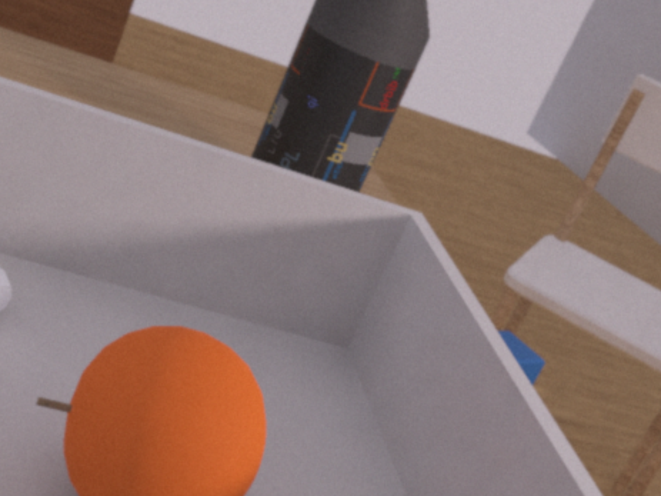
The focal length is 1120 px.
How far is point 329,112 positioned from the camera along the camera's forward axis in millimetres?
611

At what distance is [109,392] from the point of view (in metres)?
0.317

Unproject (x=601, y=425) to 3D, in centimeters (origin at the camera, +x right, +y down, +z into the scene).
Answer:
(68.9, 45.1, 287.5)

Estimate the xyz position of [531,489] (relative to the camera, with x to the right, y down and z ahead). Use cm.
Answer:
(6.3, 7.6, 35.4)

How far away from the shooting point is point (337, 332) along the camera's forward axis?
0.520 meters

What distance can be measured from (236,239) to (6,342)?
0.117m

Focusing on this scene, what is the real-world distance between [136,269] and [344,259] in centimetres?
9.3

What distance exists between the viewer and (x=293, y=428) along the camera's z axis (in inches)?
17.34

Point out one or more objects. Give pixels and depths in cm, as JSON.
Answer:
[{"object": "bottle", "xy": [353, 62], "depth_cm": 60.1}]

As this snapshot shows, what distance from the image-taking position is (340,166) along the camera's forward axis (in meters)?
0.625

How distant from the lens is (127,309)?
1.547ft

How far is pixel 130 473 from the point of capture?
311 millimetres

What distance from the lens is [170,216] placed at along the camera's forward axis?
0.478m
